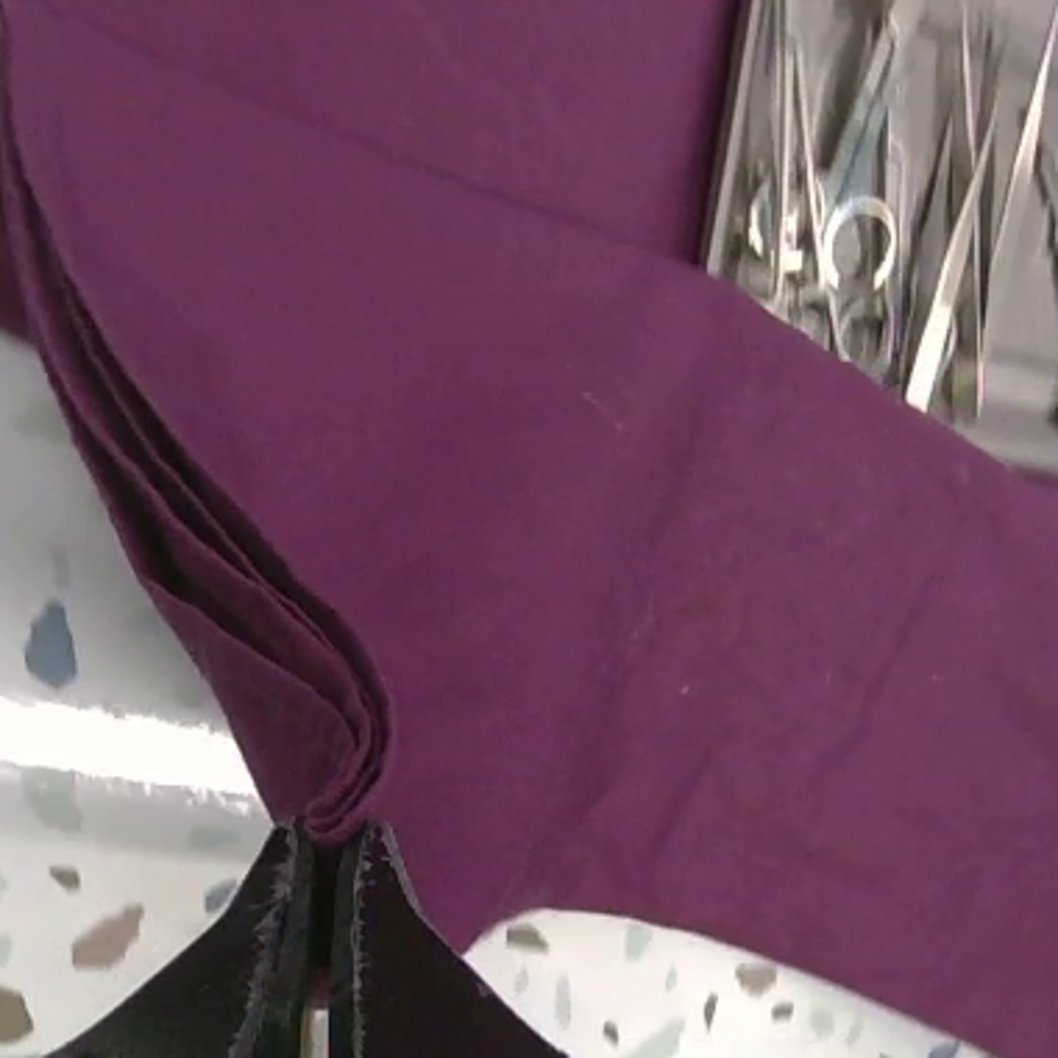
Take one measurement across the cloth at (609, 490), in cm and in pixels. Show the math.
Physical size ≈ 26.0 cm
Edges: (491, 922), (726, 66)
Size in the image = √((726 - 491)² + (922 - 66)²) = 888 px
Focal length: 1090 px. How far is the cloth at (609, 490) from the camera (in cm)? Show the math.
Depth = focal length × physical size / size in the image = 1090 × 26.0 / 888 = 31.9 cm
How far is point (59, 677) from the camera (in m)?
0.27
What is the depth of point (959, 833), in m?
0.39
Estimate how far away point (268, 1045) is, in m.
0.08
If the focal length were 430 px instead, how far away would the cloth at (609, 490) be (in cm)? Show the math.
Depth = focal length × physical size / size in the image = 430 × 26.0 / 888 = 12.6 cm
